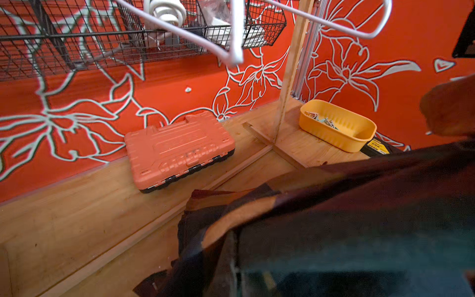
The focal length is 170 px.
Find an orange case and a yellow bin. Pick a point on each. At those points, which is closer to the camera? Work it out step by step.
Orange case: at (169, 152), depth ≈ 43.3 cm
Yellow bin: at (344, 120), depth ≈ 65.8 cm
Depths: 43.3 < 65.8
Closer: orange case
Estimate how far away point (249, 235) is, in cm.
7.8
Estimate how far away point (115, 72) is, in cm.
39.8
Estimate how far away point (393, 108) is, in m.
0.617
